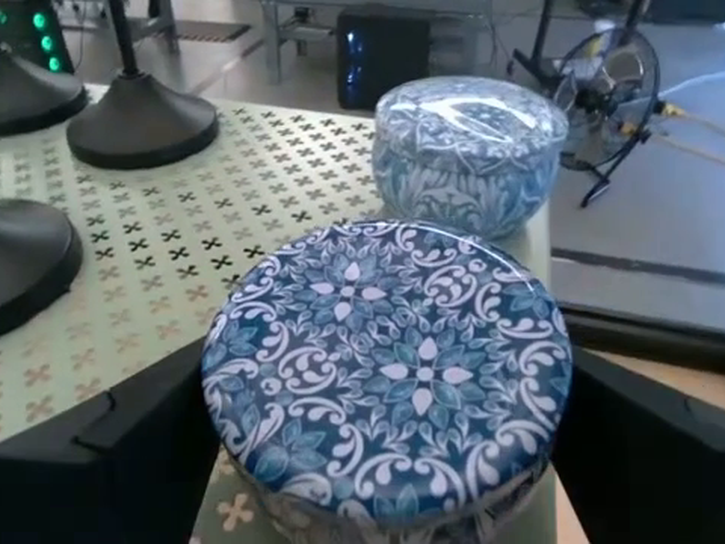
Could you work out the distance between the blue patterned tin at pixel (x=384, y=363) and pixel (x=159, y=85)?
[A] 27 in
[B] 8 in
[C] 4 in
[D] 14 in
B
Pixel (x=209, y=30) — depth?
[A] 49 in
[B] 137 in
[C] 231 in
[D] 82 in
B
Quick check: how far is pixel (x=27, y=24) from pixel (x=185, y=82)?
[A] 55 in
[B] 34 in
B
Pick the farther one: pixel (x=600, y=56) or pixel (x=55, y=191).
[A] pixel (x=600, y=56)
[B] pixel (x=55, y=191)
A
